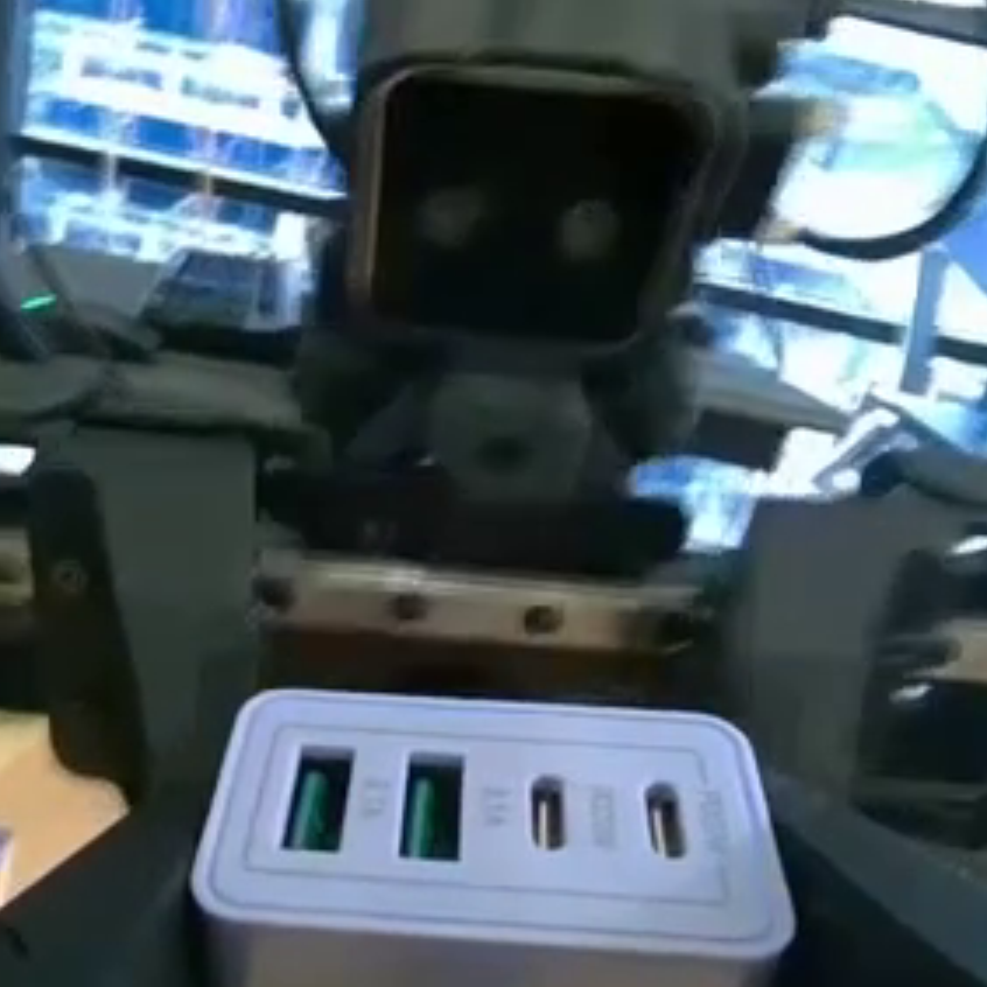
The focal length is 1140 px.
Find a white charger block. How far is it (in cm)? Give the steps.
Pixel: (491, 897)
Opposite edges: (215, 969), (768, 969)
Span in the image = 768 − 215 = 553 px
Actual span ≈ 4.2 cm
Depth = focal length × actual span / span in the image = 1140 × 4.2 / 553 = 8.7 cm
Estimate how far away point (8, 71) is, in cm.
330.4
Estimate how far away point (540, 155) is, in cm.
15.1
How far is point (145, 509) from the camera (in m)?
0.143
